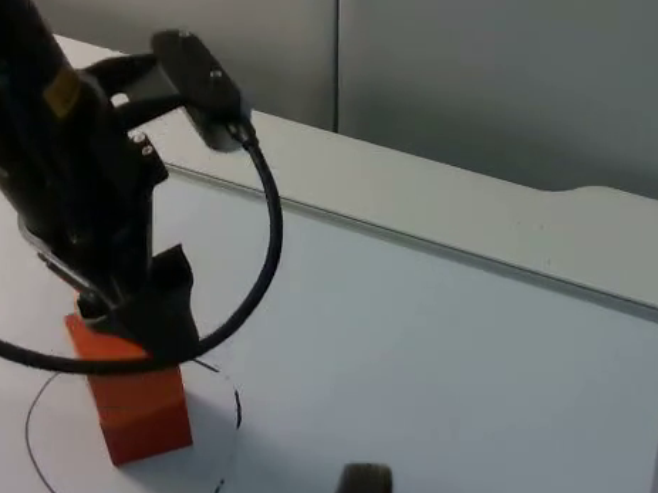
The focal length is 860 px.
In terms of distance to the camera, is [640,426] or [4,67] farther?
[640,426]

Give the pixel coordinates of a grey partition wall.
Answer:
[512,44]

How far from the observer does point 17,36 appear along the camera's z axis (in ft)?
1.08

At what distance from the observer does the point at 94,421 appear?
0.56 meters

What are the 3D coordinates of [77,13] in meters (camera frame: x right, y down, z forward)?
(-0.264, -0.245, 0.951)

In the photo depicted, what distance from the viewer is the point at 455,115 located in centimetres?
82.2

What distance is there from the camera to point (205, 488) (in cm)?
52.8

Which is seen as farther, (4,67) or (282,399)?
(282,399)

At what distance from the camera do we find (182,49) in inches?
16.79

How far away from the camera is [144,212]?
407 mm

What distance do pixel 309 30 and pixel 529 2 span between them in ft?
0.71

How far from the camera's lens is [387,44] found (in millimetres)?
804

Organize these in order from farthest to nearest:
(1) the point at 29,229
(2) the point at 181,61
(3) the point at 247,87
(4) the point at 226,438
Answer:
(3) the point at 247,87
(4) the point at 226,438
(2) the point at 181,61
(1) the point at 29,229

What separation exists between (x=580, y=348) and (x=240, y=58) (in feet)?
1.53

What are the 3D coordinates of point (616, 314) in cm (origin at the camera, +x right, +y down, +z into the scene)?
(21.5, 5.1, 64.0)

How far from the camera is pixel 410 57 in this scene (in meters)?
0.80

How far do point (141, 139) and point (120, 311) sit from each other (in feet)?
0.27

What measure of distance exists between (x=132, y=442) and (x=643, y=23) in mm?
497
